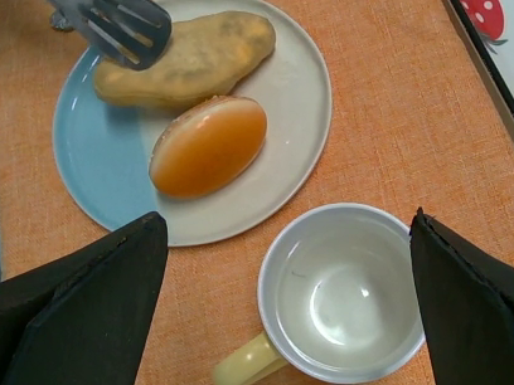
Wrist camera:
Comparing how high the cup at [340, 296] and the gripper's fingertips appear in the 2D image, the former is lower.
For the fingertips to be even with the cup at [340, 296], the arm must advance 5.4 centimetres.
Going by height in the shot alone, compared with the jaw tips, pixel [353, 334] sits lower.
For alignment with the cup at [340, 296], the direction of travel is right.
